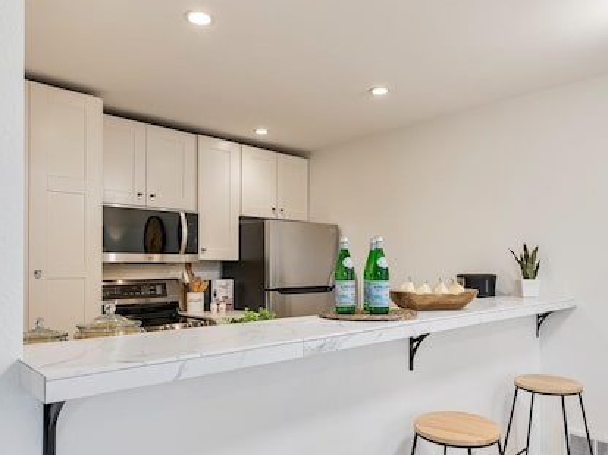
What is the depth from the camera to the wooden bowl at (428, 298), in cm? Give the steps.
Opposite edges: (390, 298), (476, 296)
Physical size across the view ≈ 36.9 cm
Apparent size = √((476 − 390)² + (298 − 296)²) = 86 px
Focal length ≈ 470 px
Distance = focal length × physical size ÷ apparent size = 470 × 36.9 ÷ 86 = 201.7 cm
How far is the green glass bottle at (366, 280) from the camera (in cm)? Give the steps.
Opposite edges: (370, 238), (365, 311)
Physical size across the view ≈ 27.4 cm
Apparent size = √((370 − 365)² + (311 − 238)²) = 73 px
Distance = focal length × physical size ÷ apparent size = 470 × 27.4 ÷ 73 = 176.4 cm
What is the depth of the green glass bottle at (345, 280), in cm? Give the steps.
Opposite edges: (345, 237), (345, 314)
Physical size across the view ≈ 28.8 cm
Apparent size = 314 − 237 = 77 px
Distance = focal length × physical size ÷ apparent size = 470 × 28.8 ÷ 77 = 175.8 cm
